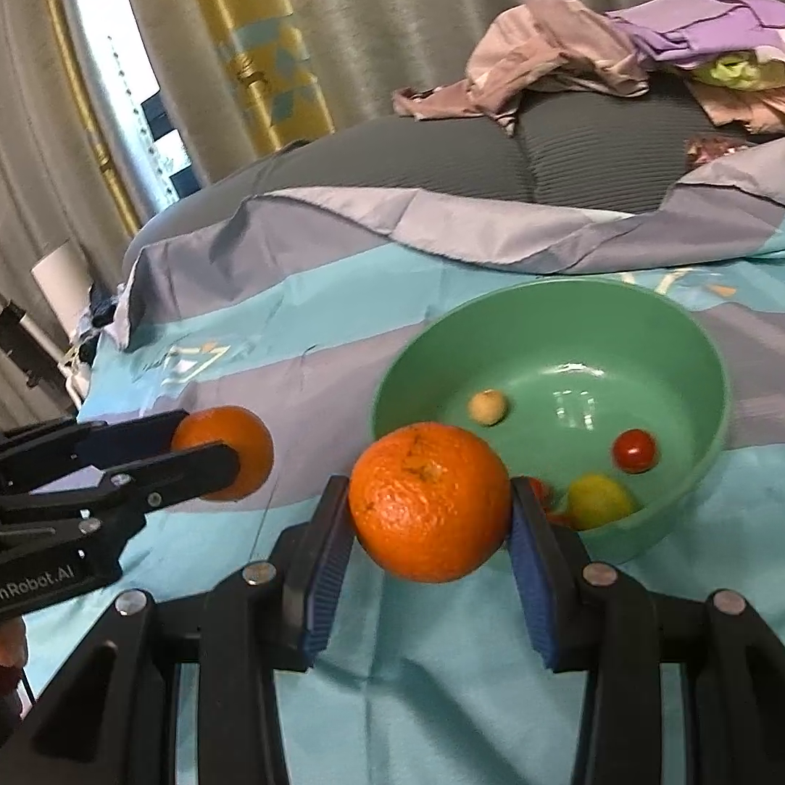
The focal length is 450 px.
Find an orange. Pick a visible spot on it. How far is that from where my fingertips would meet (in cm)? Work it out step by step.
Where the fingertips would meet: pixel (437, 501), depth ~ 12.9 cm
Orange: pixel (429, 487), depth ~ 9.8 cm
Ahead = object depth - fingertip depth = 9.8 - 12.9 = -3.1 cm
Right of the fingertips ~ -0.2 cm
Down from the fingertips ~ -1.2 cm
Straight-line distance = sqrt(ahead**2 + right**2 + down**2) = sqrt((-3.1)**2 + (-0.2)**2 + (-1.2)**2) = 3.3 cm
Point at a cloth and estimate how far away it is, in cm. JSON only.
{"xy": [549, 42], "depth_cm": 44.4}
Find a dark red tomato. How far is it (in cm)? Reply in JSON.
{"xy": [634, 451], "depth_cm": 24.5}
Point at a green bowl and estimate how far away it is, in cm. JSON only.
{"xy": [590, 359], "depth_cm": 31.2}
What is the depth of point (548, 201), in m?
0.553
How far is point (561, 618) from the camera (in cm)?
6.7
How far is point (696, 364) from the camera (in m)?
0.230
